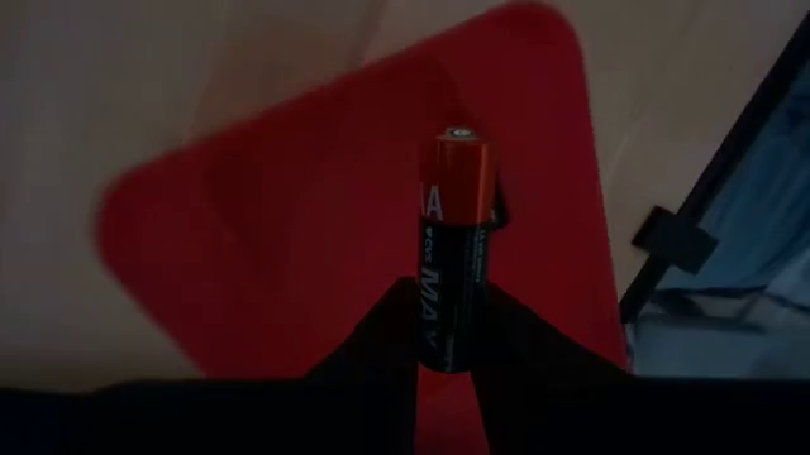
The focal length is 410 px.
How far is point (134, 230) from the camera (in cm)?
15.2
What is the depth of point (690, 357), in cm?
27.9
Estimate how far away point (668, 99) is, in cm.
20.4
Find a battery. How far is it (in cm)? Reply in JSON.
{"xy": [460, 162], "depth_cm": 7.2}
